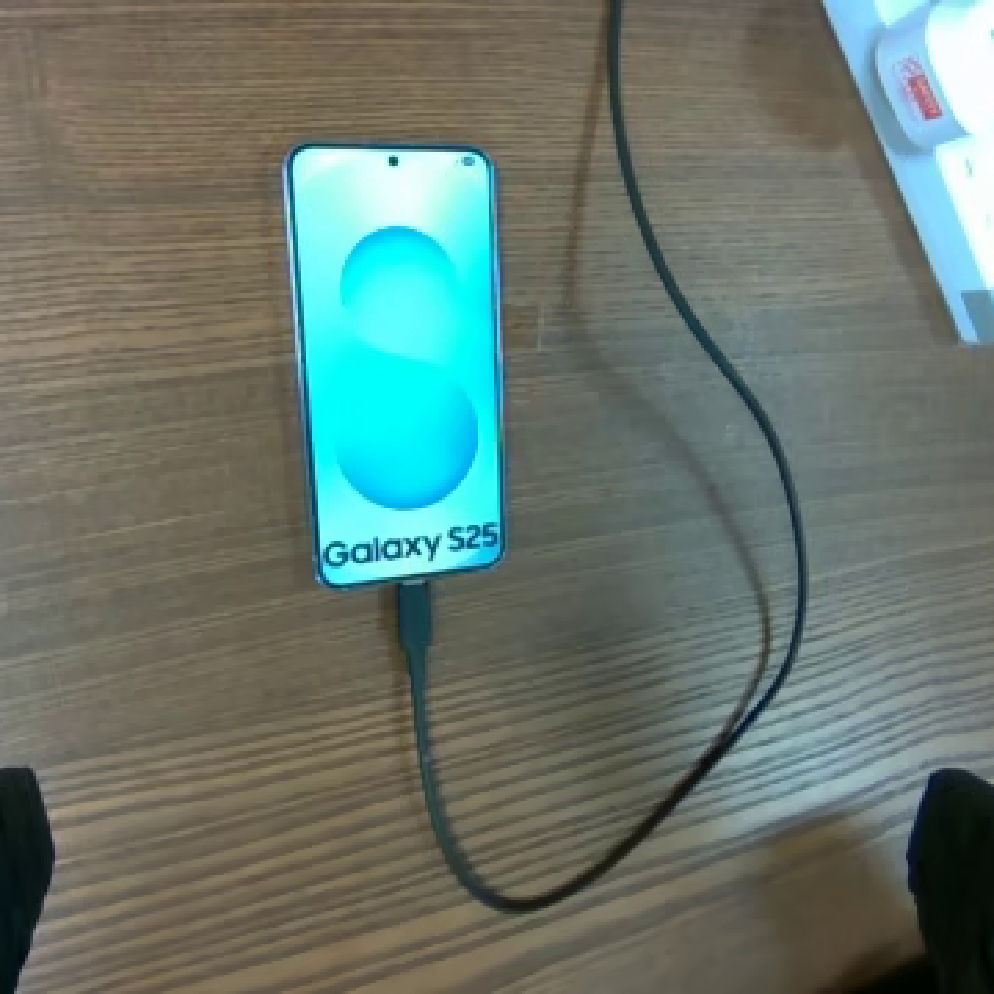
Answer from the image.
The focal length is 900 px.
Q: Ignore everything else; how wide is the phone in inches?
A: 2.7 inches
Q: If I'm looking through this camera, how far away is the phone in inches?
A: 11.5 inches
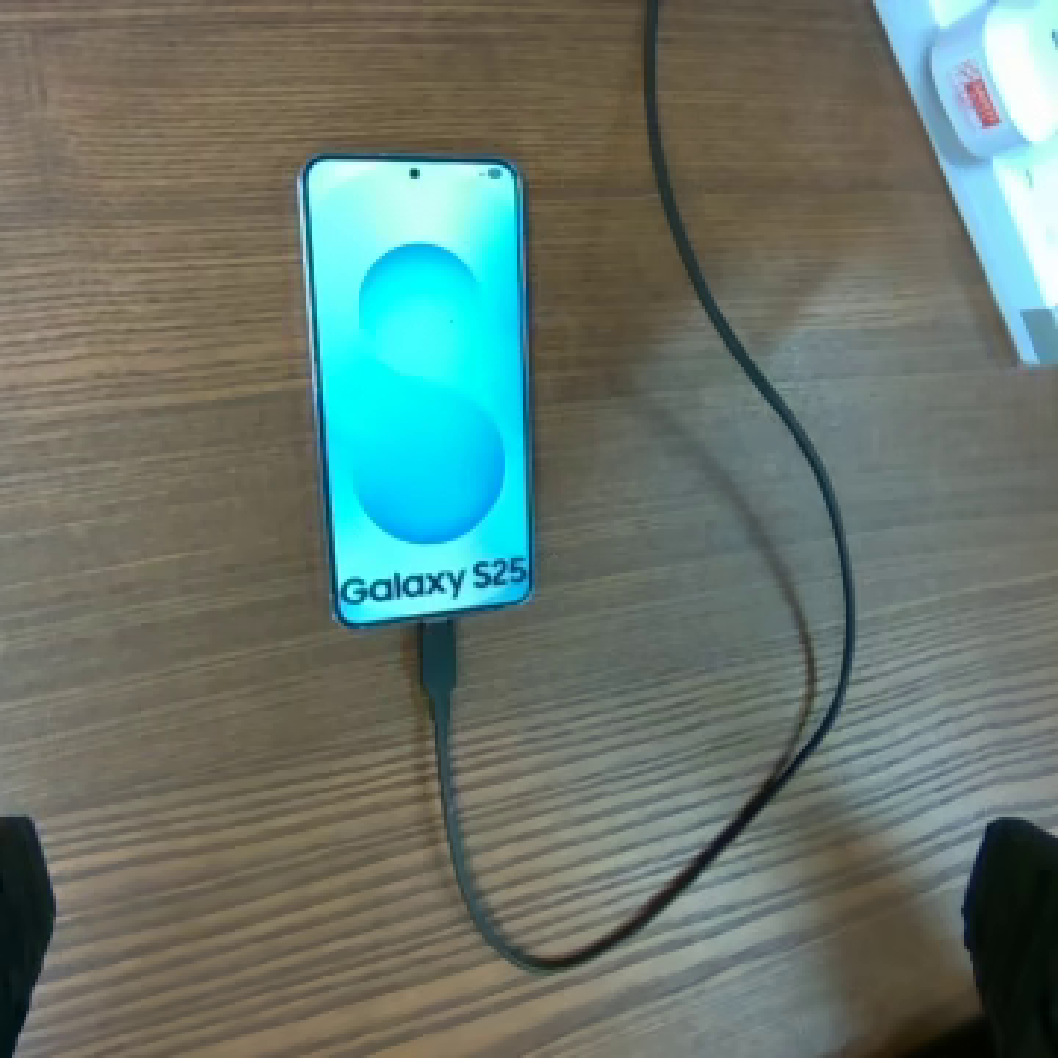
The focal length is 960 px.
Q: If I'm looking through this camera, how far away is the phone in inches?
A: 11.5 inches
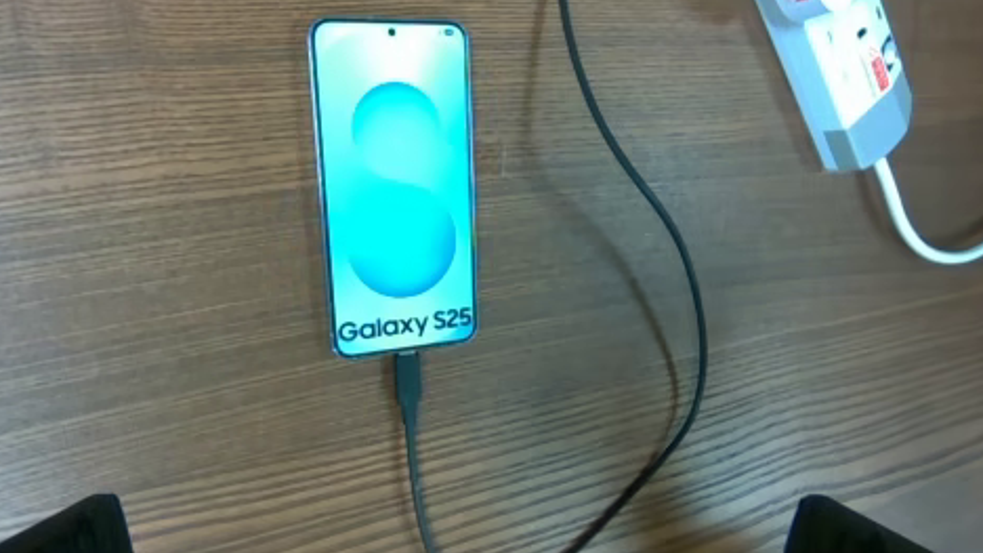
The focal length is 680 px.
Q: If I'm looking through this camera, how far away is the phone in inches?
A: 11.5 inches
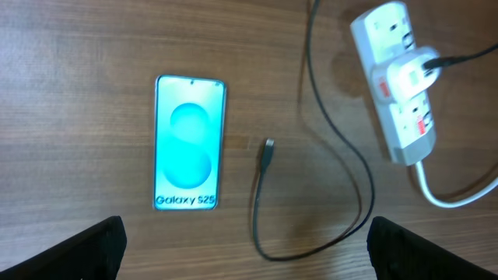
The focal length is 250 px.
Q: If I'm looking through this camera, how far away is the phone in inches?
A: 10.3 inches
